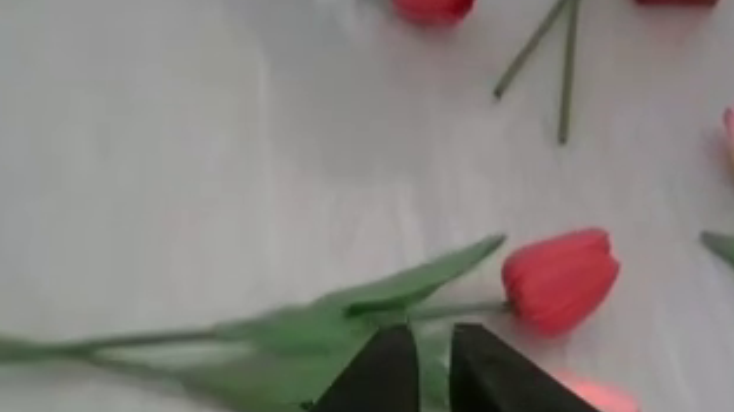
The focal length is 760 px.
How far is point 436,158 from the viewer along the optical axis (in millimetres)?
352

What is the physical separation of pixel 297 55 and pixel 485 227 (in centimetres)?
13.1

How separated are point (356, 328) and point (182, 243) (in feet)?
0.271

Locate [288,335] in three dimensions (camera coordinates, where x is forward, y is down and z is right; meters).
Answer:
(0.271, 0.046, -0.028)

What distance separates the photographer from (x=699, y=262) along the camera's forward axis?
0.335 m

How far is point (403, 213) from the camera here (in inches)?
13.02

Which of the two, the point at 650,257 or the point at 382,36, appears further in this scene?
the point at 382,36

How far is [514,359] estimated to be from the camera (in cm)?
9.2

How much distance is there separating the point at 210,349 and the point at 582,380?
14.2 centimetres

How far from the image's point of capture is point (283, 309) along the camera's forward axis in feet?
0.933

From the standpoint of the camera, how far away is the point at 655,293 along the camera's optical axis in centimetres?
32.2

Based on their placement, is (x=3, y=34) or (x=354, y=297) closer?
(x=354, y=297)

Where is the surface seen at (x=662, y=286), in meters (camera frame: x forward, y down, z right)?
(0.325, 0.034, 0.126)

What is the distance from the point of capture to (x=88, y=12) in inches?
15.01

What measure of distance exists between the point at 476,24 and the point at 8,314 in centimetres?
27.3

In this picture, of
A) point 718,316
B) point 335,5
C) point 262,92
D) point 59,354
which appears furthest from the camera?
point 335,5

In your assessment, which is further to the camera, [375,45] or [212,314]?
[375,45]

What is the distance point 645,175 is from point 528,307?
0.123m

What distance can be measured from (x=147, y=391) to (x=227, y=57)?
0.576ft

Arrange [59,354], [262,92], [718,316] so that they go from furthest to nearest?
[262,92] > [718,316] > [59,354]

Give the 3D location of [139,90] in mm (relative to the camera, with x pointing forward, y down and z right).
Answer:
(354, -53, -105)

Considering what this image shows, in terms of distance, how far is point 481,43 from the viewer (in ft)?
1.332

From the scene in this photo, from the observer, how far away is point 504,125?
371mm
